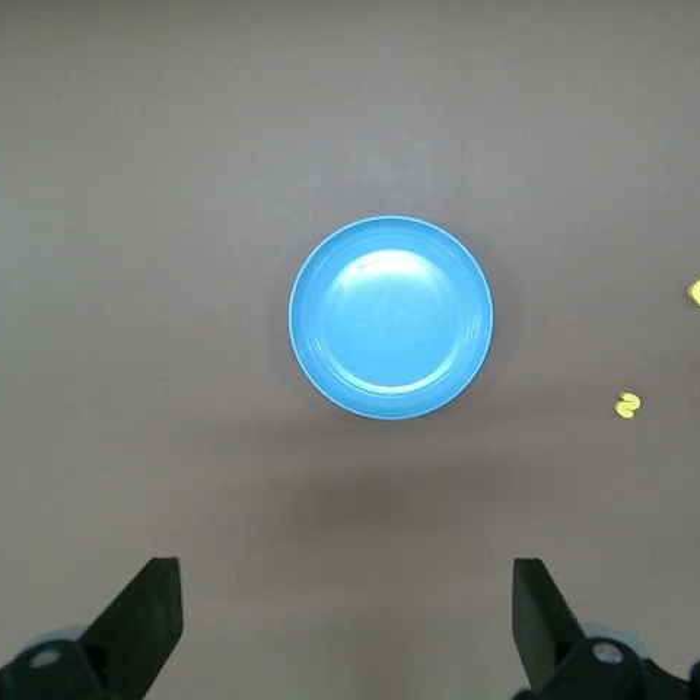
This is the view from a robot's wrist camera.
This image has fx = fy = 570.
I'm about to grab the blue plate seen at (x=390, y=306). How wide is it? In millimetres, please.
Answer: 197 millimetres.
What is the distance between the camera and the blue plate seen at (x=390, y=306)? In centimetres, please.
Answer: 56.2 centimetres.
